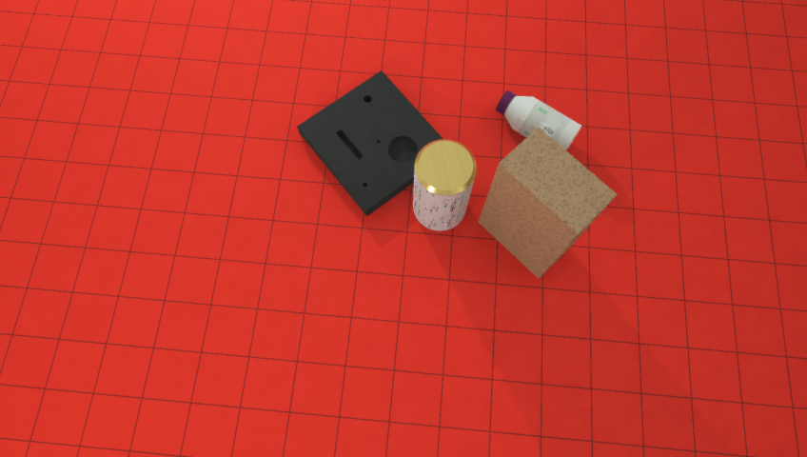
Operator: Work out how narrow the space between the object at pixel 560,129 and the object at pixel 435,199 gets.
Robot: 4.2 in
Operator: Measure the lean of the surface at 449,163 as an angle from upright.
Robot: 90°
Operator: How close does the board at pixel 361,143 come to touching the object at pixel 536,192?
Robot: 3.5 in
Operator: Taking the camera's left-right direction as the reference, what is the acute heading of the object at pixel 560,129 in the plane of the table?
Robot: 36°
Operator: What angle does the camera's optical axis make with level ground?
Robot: 71°
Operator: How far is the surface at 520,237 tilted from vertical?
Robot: 0°
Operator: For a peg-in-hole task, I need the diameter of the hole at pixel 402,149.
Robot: 1.5 in
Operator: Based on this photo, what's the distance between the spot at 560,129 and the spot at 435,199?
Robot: 8.1 in
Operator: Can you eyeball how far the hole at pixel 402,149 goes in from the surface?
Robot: 0.4 in
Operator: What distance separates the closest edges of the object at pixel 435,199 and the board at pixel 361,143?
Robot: 0.5 in
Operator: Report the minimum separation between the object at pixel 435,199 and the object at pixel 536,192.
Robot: 0.7 in
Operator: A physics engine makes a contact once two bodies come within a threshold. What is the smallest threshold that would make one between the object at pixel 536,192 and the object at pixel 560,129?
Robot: 2.7 in
